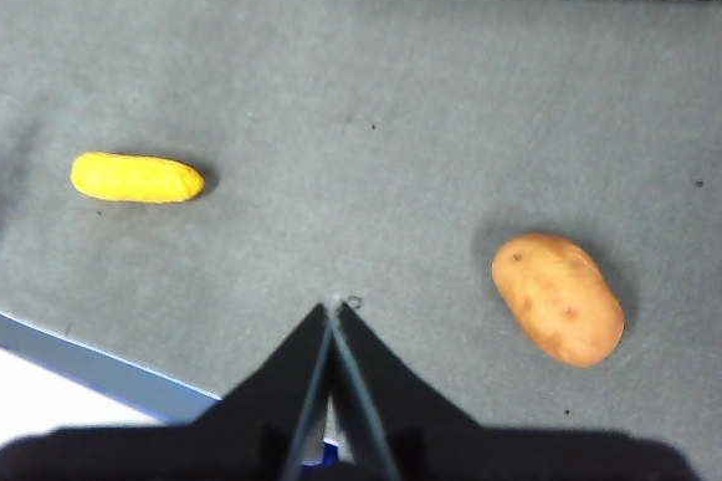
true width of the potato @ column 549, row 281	6 cm
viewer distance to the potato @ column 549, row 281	35 cm
